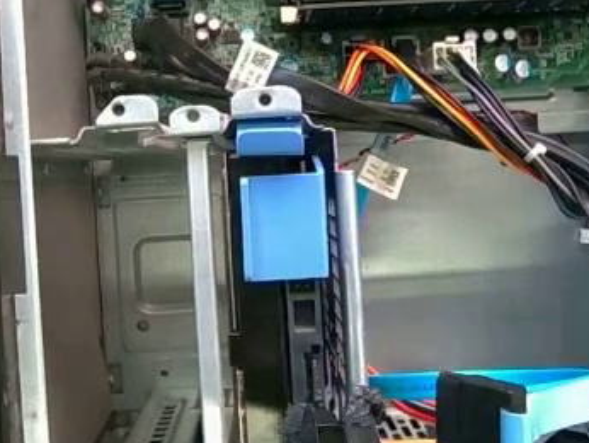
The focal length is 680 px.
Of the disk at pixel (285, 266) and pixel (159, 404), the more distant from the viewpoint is pixel (159, 404).
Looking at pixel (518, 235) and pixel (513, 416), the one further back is pixel (518, 235).
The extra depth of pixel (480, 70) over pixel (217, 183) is 13.3 cm.
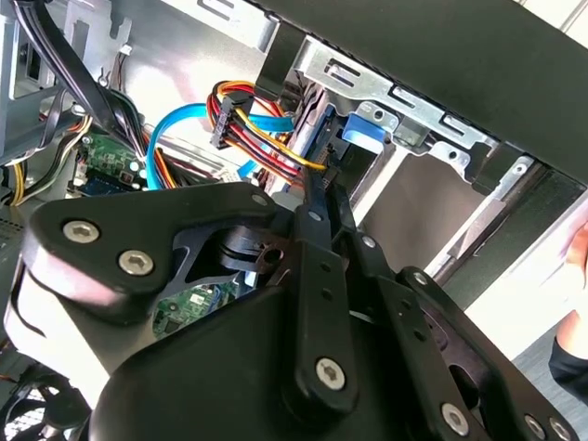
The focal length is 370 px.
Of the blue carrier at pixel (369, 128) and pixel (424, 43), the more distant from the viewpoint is the blue carrier at pixel (369, 128).
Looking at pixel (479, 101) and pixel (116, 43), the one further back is pixel (116, 43).
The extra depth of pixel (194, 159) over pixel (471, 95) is 19.5 cm.
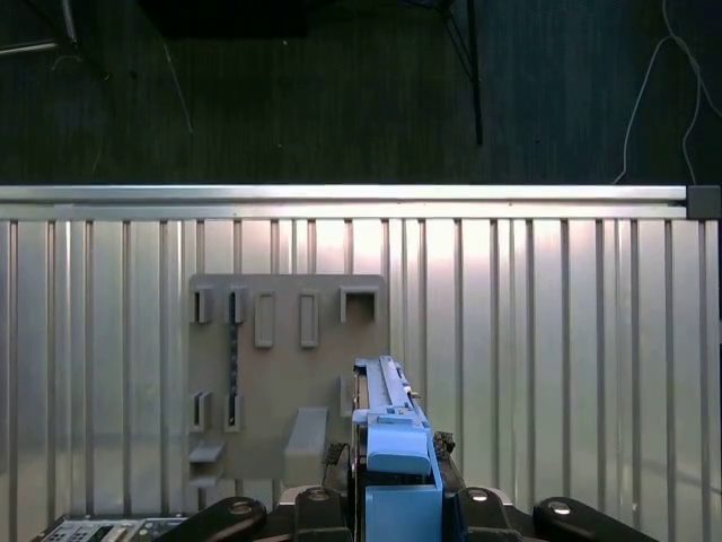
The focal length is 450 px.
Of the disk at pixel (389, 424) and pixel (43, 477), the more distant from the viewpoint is pixel (43, 477).
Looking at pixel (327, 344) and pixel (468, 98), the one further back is pixel (468, 98).
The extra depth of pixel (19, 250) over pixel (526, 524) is 36.1 cm.
